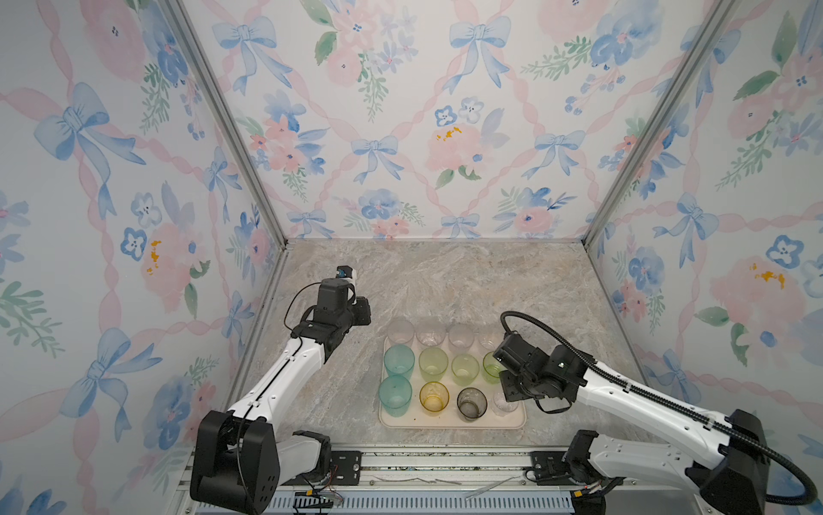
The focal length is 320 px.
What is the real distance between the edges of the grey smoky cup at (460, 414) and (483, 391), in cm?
10.1
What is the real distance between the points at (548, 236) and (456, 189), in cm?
45.1
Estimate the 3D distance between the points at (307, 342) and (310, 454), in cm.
22.8
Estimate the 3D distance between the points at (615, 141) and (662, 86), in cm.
16.4
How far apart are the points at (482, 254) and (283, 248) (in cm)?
77.5
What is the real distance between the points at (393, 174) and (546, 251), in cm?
64.4
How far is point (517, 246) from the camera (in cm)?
124.6
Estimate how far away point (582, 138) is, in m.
0.979
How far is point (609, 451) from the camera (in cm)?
61.5
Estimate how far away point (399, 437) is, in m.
0.805
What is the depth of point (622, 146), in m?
0.997
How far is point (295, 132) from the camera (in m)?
0.957
